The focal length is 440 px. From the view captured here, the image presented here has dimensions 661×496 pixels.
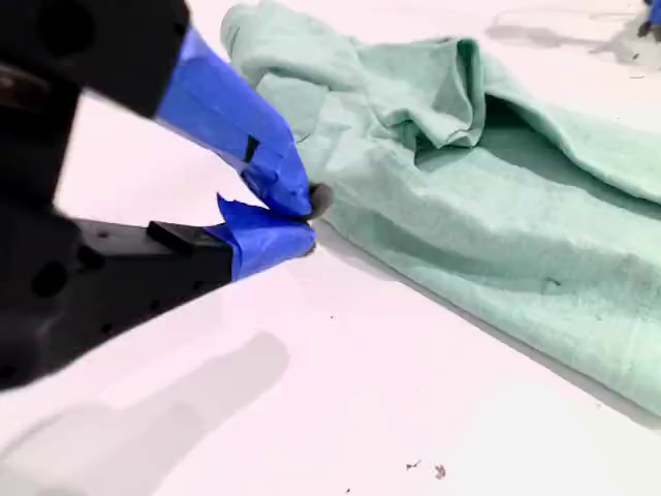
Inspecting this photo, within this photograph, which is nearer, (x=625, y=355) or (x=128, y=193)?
(x=625, y=355)

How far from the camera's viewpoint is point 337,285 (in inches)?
6.78

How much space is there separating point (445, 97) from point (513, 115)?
0.045 metres

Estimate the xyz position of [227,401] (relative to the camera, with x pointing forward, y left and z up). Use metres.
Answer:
(0.136, 0.038, -0.054)

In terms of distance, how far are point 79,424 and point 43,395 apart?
0.017 metres

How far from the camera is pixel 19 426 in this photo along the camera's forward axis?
131 millimetres

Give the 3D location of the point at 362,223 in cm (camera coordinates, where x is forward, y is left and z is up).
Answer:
(18.4, -0.4, 0.7)

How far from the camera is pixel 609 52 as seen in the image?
0.369 meters

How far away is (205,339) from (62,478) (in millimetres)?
52

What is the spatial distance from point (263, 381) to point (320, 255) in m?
0.062

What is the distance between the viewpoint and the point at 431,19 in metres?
0.455

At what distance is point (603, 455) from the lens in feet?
0.413

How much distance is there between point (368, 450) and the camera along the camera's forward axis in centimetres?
12.6

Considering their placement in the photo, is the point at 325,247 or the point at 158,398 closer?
the point at 158,398

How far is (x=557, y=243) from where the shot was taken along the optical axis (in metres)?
0.150

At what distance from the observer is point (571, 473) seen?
0.122 m

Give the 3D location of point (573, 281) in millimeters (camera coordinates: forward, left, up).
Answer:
(155, -75, -16)

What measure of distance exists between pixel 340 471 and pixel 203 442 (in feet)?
0.129

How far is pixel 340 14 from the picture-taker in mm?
470

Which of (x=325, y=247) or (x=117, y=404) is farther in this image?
(x=325, y=247)
